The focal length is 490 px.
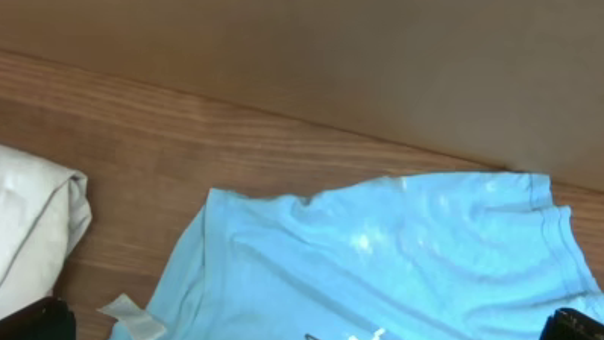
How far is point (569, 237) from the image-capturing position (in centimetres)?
43.9

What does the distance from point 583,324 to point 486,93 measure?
10.83 inches

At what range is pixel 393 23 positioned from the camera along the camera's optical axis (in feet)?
0.941

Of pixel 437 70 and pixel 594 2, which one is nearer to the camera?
pixel 594 2

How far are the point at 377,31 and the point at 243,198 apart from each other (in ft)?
0.624

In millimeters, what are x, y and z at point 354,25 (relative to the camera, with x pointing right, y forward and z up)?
(32, 298, 89)

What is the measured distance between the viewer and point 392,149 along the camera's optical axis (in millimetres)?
460

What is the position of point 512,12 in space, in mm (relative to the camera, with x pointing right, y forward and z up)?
(111, 253, 83)

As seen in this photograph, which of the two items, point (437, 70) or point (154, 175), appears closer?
point (437, 70)

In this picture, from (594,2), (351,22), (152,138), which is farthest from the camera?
(152,138)

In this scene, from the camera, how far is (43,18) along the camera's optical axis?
379 millimetres

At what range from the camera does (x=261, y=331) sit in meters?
0.390

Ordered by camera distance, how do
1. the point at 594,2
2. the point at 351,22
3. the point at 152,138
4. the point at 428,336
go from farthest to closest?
1. the point at 152,138
2. the point at 428,336
3. the point at 351,22
4. the point at 594,2

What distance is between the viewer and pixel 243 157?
442 mm

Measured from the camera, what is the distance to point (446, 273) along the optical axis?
1.385 ft

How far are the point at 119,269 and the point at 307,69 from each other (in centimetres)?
21.8

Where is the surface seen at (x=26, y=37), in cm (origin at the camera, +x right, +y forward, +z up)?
(-23.3, 41.5, 11.3)

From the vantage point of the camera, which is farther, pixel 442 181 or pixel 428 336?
pixel 442 181

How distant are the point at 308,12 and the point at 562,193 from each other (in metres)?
0.316

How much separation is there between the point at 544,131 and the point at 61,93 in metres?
0.410

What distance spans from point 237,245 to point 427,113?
0.186 meters

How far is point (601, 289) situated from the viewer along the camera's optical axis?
0.433 meters

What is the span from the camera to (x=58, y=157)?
1.390 ft
